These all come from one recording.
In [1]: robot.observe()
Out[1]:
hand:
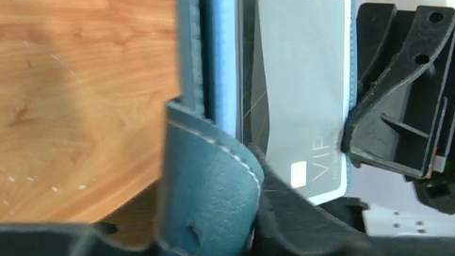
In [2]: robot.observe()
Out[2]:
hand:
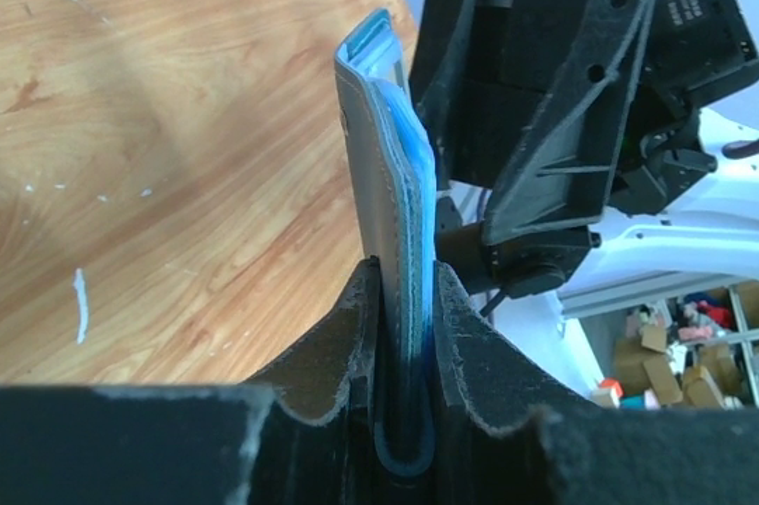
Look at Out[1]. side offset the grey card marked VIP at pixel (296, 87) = 1.2 inches right
